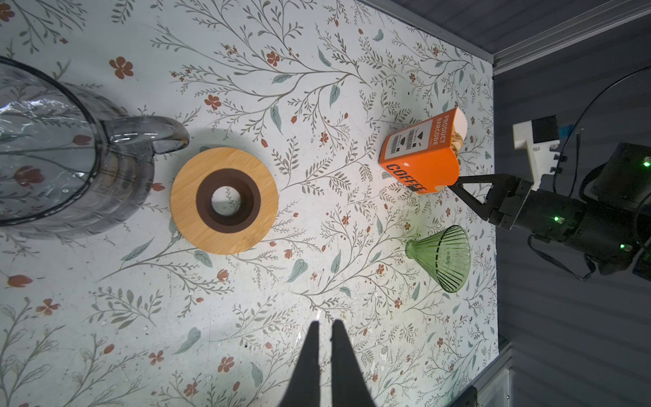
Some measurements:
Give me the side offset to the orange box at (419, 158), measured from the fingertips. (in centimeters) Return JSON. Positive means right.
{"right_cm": 13.2}

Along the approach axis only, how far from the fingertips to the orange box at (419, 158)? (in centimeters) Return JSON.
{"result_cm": 24.3}

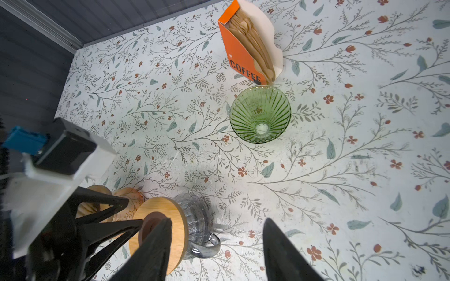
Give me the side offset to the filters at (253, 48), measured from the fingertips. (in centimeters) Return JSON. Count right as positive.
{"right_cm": 6.9}

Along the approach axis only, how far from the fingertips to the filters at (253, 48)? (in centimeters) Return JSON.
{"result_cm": 26.0}

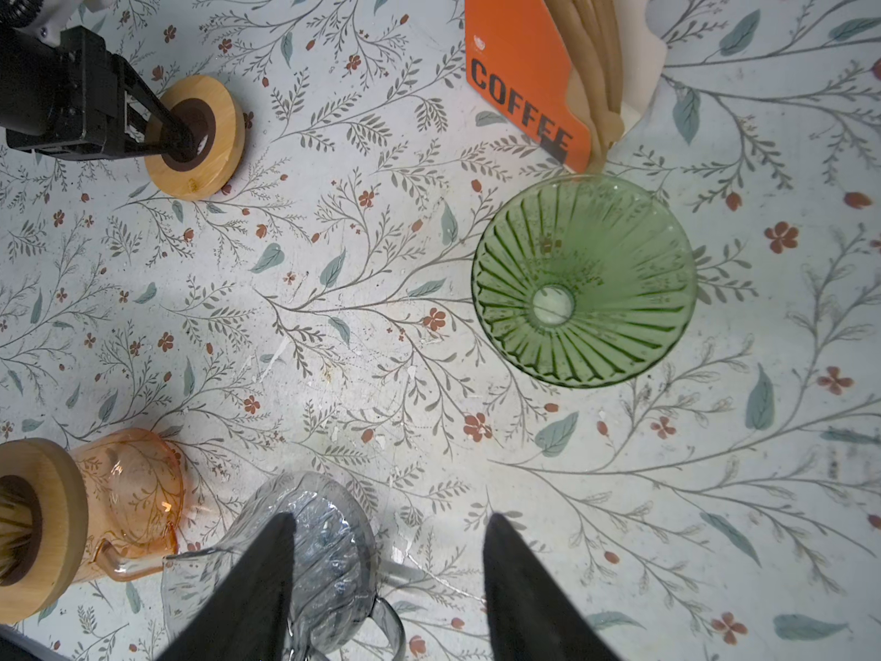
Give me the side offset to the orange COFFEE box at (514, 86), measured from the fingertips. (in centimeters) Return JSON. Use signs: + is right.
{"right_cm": 8.3}

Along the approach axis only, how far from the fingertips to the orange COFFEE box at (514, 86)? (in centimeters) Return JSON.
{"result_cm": 21.4}

